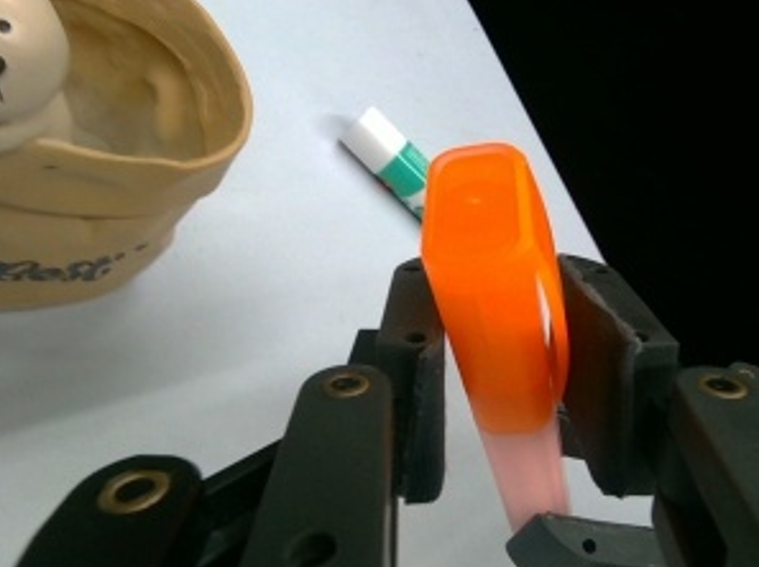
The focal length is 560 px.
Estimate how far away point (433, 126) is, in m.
0.37
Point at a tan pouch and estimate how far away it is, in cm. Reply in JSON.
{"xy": [49, 215], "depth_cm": 11.7}
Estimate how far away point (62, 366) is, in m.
0.16
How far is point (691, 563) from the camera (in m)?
0.07
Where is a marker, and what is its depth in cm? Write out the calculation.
Pixel: (486, 236)
Opposite edges: (453, 348), (563, 317)
Size in pixels = √((563 - 453)² + (348 - 317)²) = 114 px
Real size ≈ 1.8 cm
Distance = focal length × real size / size in pixels = 560 × 1.8 / 114 = 8.8 cm
